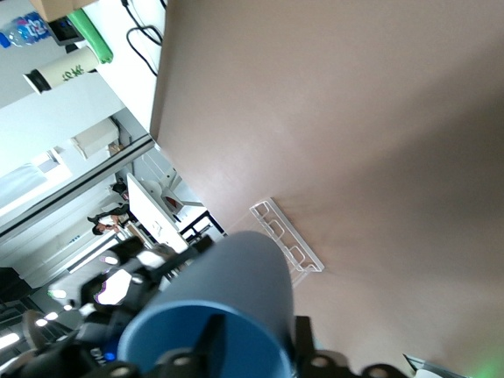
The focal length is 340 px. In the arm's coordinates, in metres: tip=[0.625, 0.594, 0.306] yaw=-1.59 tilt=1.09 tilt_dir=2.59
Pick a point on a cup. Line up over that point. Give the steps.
Cup: pixel (255, 272)
Spot straight below the gripper: (294, 299)
Offset right in the image ≈ -0.020 m
Offset up in the image ≈ 0.014 m
Image right, in the arm's axes = (cos(yaw), sin(yaw)) = (cos(-1.59), sin(-1.59)) = (-0.019, -1.000)
Image up, in the arm's axes = (-sin(yaw), cos(yaw)) = (1.000, -0.019)
Move = offset right · image right + offset up · image up = -0.020 · (-0.019, -1.000) + 0.014 · (1.000, -0.019) = (0.014, 0.020) m
New position = tip + move = (0.625, 0.594) + (0.014, 0.020) = (0.639, 0.614) m
Distance to move = √(0.014² + 0.020²) = 0.024 m
Lined up before the move (within 0.02 m)? 0.024 ≥ 0.02, so no
